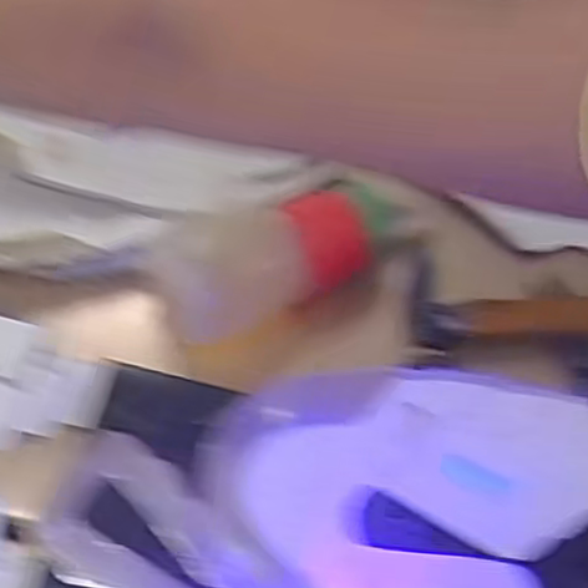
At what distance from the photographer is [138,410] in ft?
1.468

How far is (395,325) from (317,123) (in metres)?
0.216

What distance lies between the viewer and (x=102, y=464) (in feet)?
1.415

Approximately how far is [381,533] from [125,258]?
0.199m

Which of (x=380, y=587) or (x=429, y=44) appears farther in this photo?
(x=380, y=587)

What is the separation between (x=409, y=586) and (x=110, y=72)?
264 millimetres

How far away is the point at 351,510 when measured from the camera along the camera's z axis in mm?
433

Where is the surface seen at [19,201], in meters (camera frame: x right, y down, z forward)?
(-0.152, -0.051, 0.488)

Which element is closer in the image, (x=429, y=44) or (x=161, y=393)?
(x=429, y=44)

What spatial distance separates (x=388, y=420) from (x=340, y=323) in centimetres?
7.1

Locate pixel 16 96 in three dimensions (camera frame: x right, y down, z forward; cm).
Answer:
(-10.6, -7.5, 33.5)

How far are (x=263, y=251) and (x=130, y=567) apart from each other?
0.553ft

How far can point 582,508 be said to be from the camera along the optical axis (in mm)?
441

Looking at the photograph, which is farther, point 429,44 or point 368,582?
point 368,582

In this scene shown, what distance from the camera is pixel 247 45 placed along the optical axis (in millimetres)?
293

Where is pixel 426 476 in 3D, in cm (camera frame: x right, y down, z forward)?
(6.4, 8.9, 44.2)

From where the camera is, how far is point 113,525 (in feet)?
1.379

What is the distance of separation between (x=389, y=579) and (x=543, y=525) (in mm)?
80

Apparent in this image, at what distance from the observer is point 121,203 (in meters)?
0.503

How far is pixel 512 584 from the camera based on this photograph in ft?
1.385

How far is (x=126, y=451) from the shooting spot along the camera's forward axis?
1.432 ft
